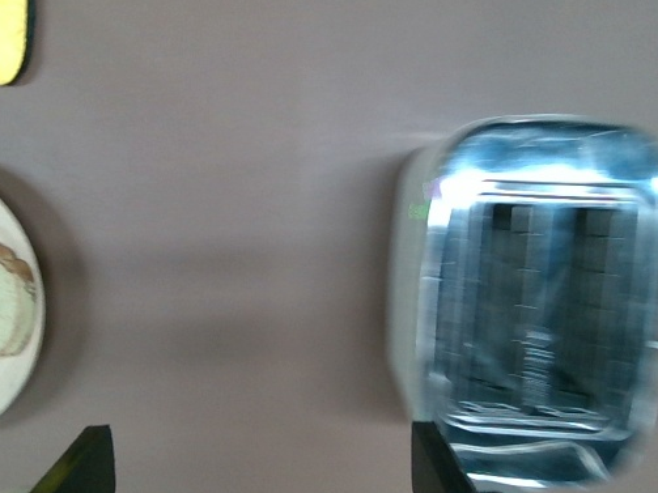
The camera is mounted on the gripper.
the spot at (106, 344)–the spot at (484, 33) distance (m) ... 0.49
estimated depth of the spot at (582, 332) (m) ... 0.37
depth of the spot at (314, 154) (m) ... 0.50
